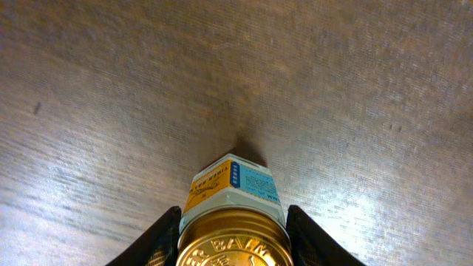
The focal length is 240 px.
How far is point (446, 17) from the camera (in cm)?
10.2
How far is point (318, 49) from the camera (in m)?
0.105
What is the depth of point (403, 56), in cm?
10.7
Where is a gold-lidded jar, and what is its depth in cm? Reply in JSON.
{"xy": [233, 236], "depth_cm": 7.0}
